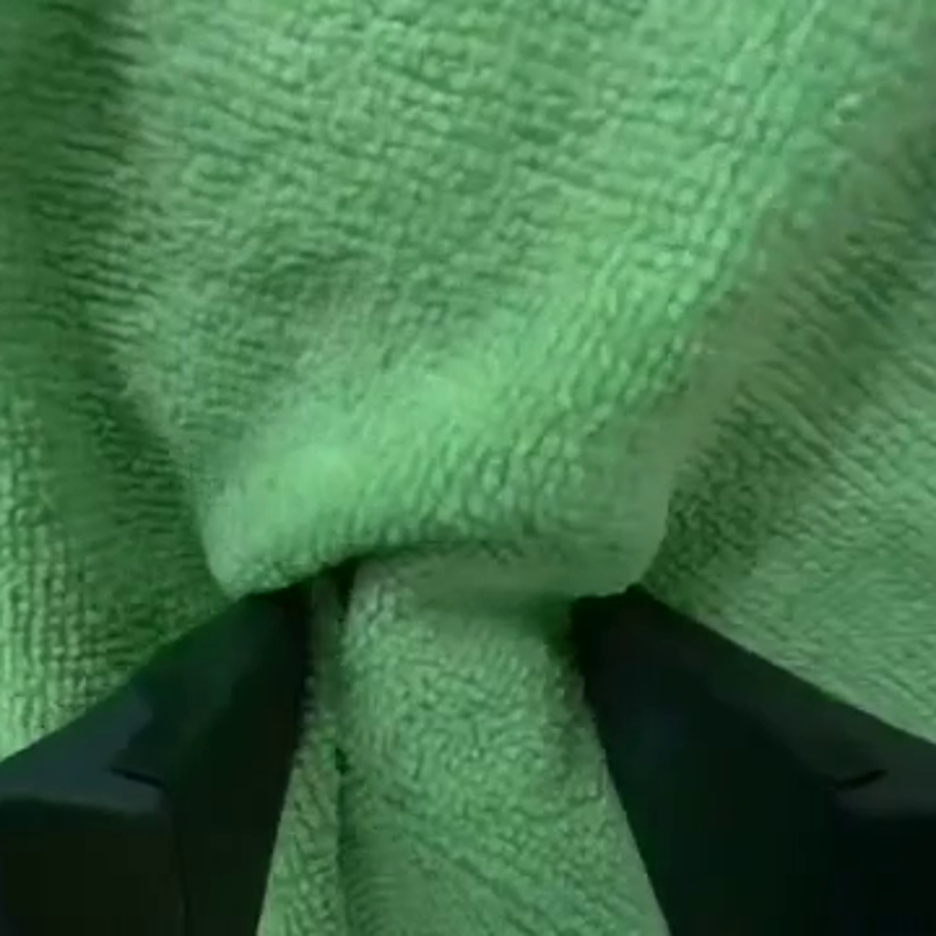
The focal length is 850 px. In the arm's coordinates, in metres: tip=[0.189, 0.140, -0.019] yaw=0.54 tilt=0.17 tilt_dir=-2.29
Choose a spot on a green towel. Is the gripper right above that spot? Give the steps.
Green towel: at (440, 586)
Going straight down, the gripper lands at: (461, 622)
Gap right in the image ≈ -0.002 m
Gap up in the image ≈ 0.008 m
Image right, in the arm's axes = (cos(yaw), sin(yaw)) = (cos(0.54), sin(0.54)) = (0.858, 0.514)
Image up, in the arm's axes = (-sin(yaw), cos(yaw)) = (-0.514, 0.858)
Move = gap right · image right + gap up · image up = -0.002 · (0.858, 0.514) + 0.008 · (-0.514, 0.858) = (-0.006, 0.006) m
New position = tip + move = (0.189, 0.140) + (-0.006, 0.006) = (0.183, 0.146) m
Distance to move = √((-0.006)² + 0.006²) = 0.008 m
Lined up (within 0.02 m)? 0.008 < 0.02, so yes
